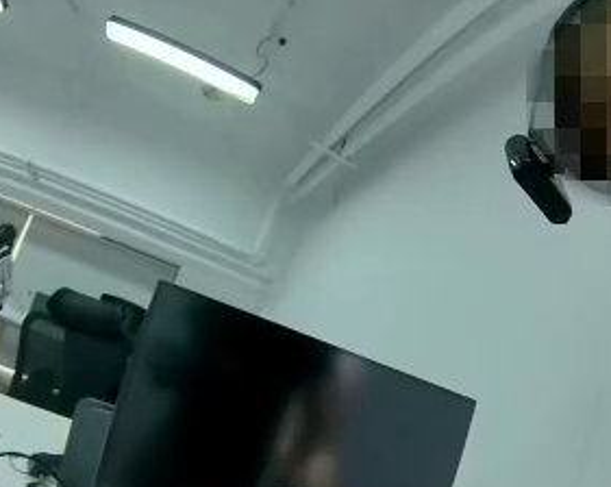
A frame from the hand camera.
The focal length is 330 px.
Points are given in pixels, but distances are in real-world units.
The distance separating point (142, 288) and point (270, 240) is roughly 4.3 ft.
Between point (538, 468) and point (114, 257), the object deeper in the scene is point (114, 257).
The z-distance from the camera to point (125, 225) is 9.3 ft.
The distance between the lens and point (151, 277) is 9.8 ft.
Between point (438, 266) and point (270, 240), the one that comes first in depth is point (438, 266).
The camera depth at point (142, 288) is 9.6 ft.
